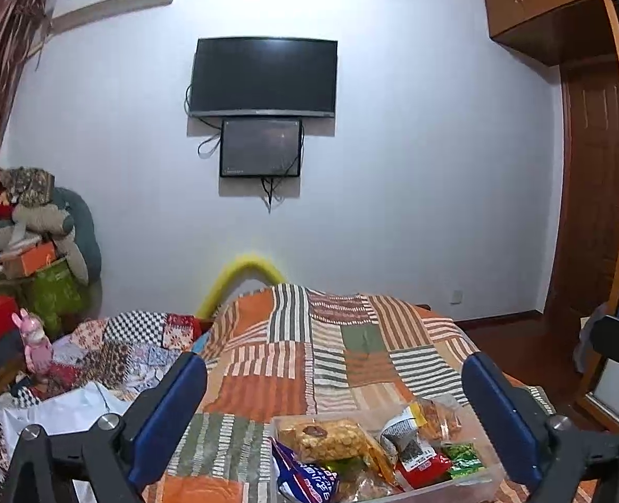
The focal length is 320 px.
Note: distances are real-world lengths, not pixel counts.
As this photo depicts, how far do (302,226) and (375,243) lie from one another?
41.7 cm

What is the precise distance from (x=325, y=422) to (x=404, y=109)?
1685mm

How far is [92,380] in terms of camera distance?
26.66 inches

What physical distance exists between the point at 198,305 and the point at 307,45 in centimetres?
149.7

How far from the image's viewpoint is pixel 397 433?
296 millimetres

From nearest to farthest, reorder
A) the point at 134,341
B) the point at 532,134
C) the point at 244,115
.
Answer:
the point at 134,341 < the point at 244,115 < the point at 532,134

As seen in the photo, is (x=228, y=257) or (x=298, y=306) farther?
(x=228, y=257)

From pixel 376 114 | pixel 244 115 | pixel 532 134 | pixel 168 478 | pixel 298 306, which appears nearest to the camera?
pixel 168 478

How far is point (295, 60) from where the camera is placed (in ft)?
4.62

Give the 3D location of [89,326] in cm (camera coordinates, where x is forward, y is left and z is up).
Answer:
(98.7, 84.5, -27.0)

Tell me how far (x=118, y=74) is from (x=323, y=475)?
193.5 centimetres

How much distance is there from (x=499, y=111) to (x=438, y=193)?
2.471 ft

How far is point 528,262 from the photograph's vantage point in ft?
6.44

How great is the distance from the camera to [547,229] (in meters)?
1.92

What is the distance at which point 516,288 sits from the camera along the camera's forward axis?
2.00 meters

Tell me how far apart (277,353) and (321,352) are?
0.10 metres

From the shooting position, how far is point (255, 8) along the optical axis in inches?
53.61

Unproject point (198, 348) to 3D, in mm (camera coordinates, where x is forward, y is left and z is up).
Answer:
(902, 341, -290)

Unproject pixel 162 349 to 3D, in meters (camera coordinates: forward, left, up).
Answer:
(0.961, 0.501, -0.322)

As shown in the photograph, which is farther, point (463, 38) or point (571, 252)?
point (571, 252)

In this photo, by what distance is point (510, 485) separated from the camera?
266mm

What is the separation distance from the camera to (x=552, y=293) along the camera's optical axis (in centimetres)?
188.2

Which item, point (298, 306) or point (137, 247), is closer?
point (298, 306)
